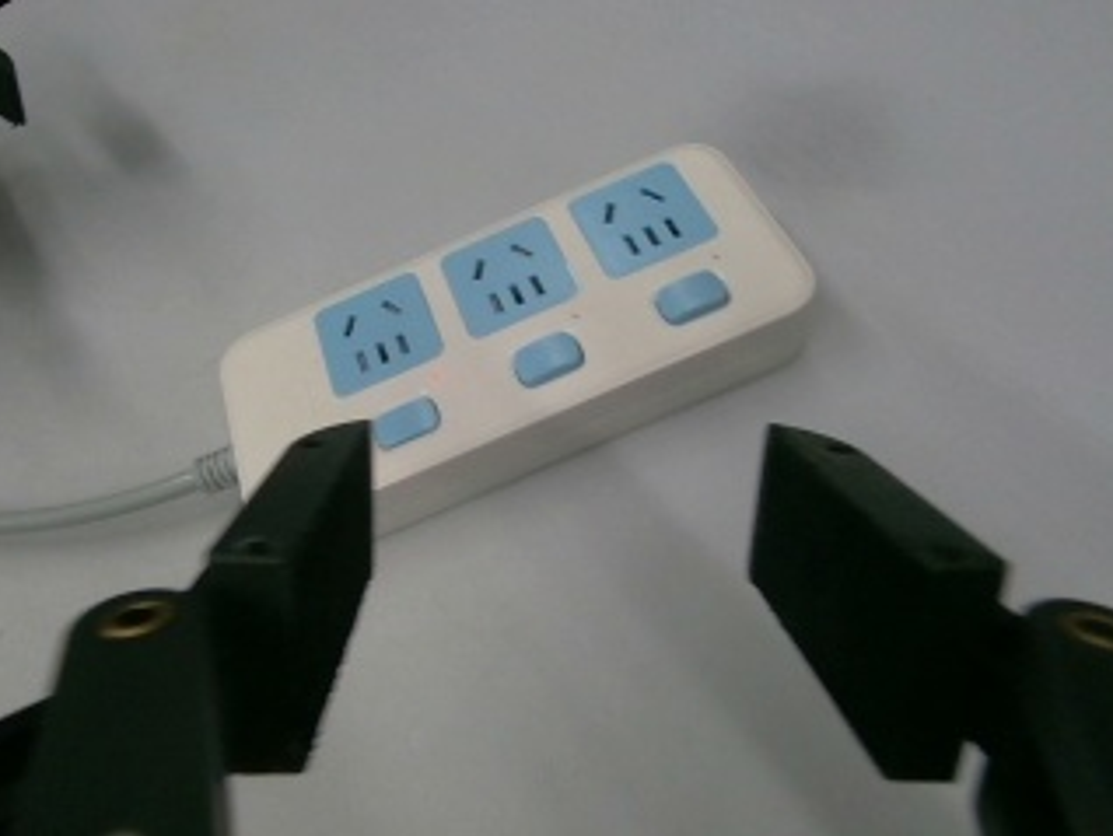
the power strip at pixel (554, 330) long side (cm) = 16.5
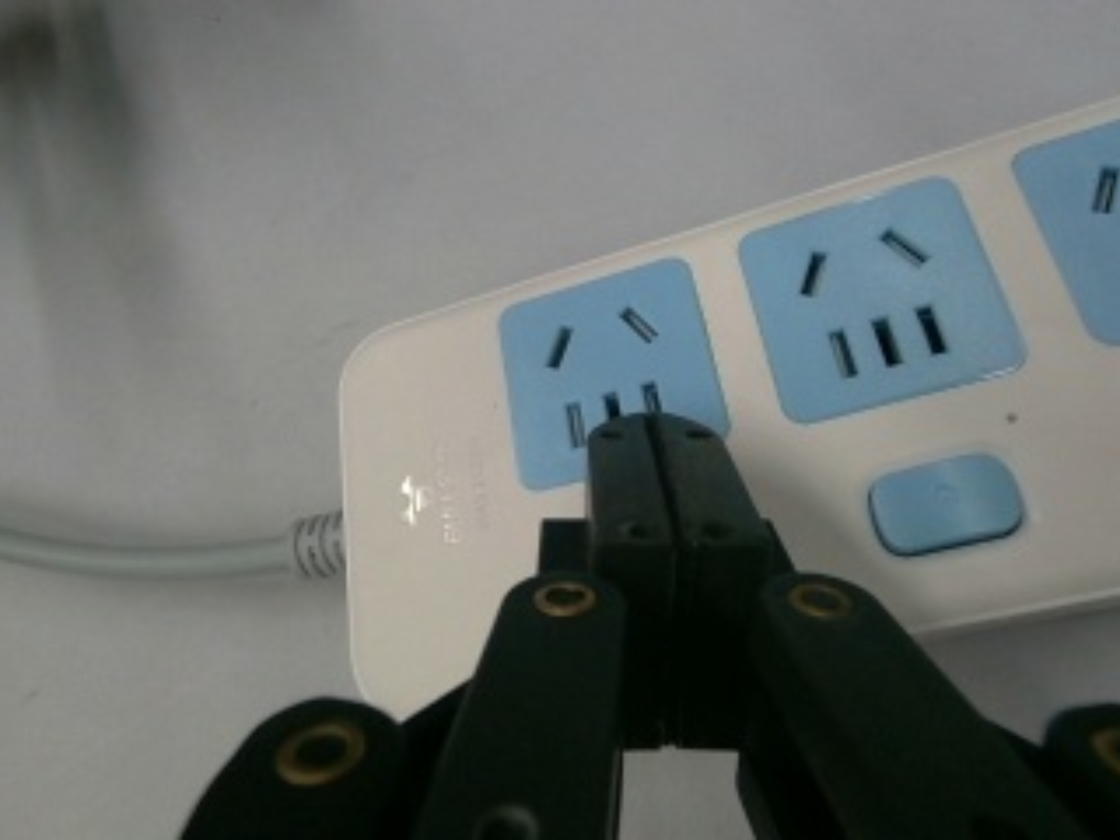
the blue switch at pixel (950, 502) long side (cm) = 1.8
